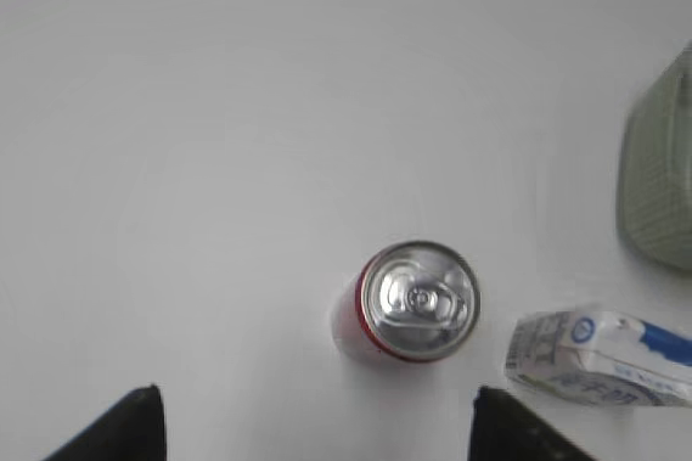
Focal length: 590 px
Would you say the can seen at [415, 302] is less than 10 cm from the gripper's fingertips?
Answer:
no
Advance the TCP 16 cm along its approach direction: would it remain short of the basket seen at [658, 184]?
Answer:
yes
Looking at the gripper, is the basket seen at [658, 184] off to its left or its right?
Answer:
right
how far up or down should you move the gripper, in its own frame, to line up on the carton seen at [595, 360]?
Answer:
down 6.9 cm
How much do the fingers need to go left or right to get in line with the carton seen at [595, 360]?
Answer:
right 13.7 cm
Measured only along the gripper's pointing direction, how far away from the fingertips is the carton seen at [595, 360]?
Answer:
around 15.9 cm
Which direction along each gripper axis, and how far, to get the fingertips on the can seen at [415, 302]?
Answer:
right 4.4 cm, down 2.8 cm, forward 13.6 cm
